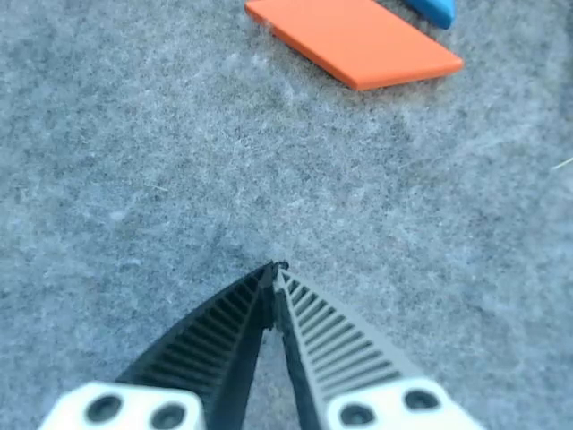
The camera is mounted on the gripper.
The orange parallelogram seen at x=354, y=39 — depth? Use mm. Approximately 133 millimetres
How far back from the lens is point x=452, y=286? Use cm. Approximately 13.2 centimetres
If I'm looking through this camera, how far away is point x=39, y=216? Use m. Approximately 0.148 metres
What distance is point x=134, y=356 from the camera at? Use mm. Approximately 141 millimetres
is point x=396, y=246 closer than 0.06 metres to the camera No
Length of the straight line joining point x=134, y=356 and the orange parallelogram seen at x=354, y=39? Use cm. Approximately 13.0 centimetres
